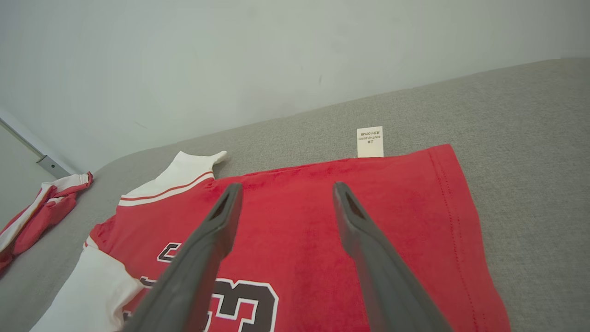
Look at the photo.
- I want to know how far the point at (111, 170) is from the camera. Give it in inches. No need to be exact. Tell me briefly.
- Looking through the camera, the point at (111, 170) is about 19 in away.
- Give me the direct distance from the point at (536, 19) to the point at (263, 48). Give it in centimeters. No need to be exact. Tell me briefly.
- Between the point at (536, 19) and the point at (263, 48), the distance is 49 cm.
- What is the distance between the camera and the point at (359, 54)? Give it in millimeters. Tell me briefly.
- The camera sees the point at (359, 54) at a depth of 451 mm.
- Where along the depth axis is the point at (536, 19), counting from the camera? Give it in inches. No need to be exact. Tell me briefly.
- The point at (536, 19) sits 14 in from the camera.
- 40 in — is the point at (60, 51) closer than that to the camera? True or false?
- true
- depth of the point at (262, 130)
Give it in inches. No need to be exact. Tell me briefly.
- The z-distance from the camera to the point at (262, 130) is 15 in.
